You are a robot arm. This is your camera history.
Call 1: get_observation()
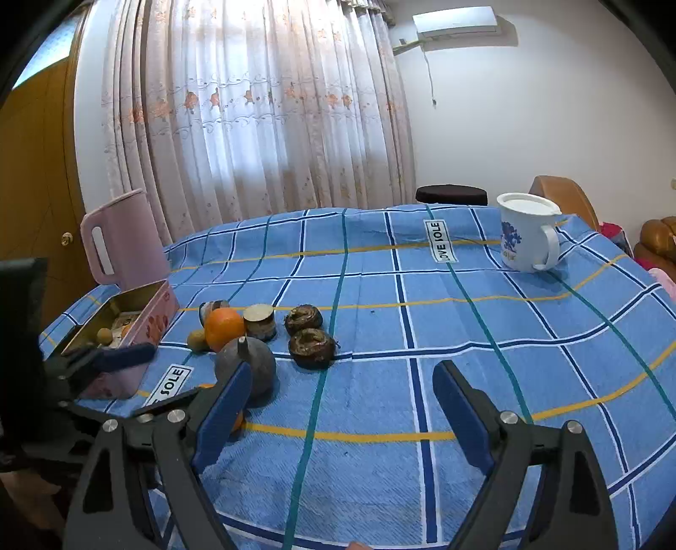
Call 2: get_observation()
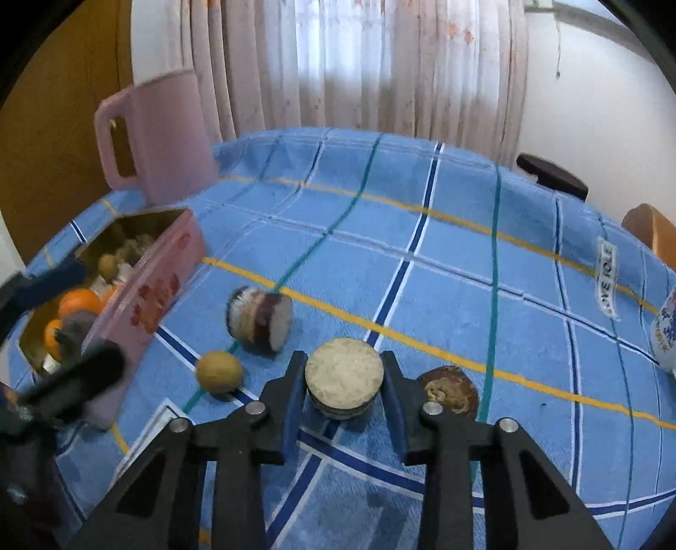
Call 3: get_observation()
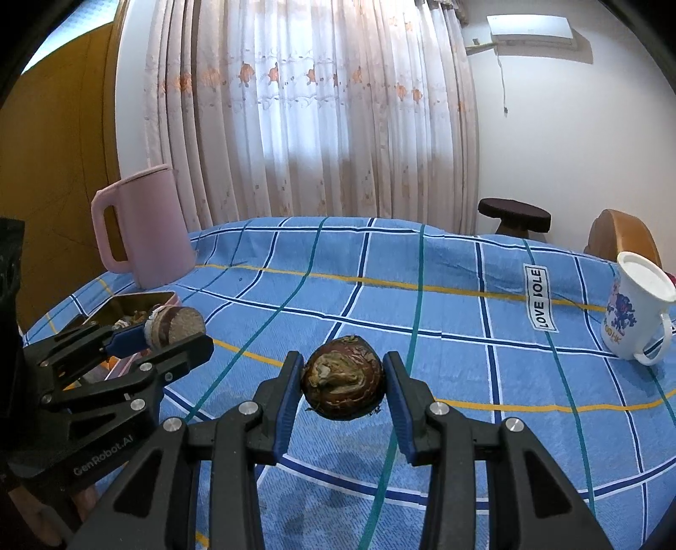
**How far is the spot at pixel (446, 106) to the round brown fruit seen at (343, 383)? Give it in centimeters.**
Just about 214 cm.

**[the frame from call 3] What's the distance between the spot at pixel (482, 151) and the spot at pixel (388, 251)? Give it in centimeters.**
Close to 231 cm.

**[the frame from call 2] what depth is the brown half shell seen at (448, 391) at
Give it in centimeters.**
About 11 cm from the camera.

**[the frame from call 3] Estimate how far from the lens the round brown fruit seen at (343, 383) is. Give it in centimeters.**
Depth: 10 cm.

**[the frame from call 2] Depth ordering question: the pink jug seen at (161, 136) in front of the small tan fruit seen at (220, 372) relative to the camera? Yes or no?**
no

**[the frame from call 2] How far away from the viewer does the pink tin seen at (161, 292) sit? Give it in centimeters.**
The pink tin seen at (161, 292) sits about 17 cm away.

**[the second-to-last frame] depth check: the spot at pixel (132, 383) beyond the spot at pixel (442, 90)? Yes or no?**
no

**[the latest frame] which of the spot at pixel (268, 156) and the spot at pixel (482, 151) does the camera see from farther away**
That would be the spot at pixel (482, 151).

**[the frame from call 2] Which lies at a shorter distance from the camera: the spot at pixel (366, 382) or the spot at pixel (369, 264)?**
The spot at pixel (366, 382), by the look of it.

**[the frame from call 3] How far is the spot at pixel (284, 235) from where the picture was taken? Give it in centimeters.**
About 40 cm from the camera.

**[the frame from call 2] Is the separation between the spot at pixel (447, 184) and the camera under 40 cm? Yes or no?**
yes

